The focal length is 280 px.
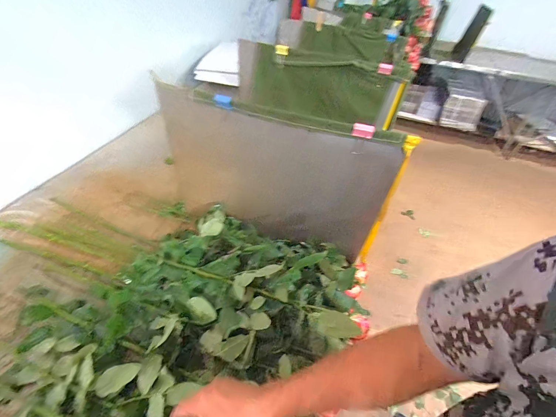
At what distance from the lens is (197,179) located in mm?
715

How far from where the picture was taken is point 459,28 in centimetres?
199.0

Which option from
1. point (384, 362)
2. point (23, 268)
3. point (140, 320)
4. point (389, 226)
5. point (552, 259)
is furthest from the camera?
point (389, 226)

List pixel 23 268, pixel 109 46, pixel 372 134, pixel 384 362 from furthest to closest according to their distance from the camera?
pixel 109 46, pixel 23 268, pixel 372 134, pixel 384 362

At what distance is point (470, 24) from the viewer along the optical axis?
6.698 feet

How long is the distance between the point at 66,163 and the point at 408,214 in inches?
90.36

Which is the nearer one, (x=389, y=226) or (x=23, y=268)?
(x=23, y=268)

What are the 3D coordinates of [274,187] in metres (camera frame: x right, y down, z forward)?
(-0.009, -0.051, 0.658)

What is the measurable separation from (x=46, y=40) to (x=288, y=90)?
1520 mm

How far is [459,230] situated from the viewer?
2315 mm

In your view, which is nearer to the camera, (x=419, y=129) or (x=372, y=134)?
(x=372, y=134)

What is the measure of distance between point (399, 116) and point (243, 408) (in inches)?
91.39

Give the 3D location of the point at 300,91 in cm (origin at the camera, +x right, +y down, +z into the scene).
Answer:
(7.5, -38.0, 90.1)

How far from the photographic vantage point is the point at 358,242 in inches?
26.85

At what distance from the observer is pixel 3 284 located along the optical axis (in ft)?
2.040

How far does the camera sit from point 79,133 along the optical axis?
170.4 cm

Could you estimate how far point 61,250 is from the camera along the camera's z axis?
682mm

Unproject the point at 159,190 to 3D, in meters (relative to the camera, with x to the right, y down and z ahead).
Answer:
(-0.408, -0.061, 0.953)

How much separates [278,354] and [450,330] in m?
0.323

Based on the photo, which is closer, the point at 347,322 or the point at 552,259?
the point at 552,259

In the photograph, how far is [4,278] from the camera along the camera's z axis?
631mm

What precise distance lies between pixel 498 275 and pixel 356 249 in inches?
16.94

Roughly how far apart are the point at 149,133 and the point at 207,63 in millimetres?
621
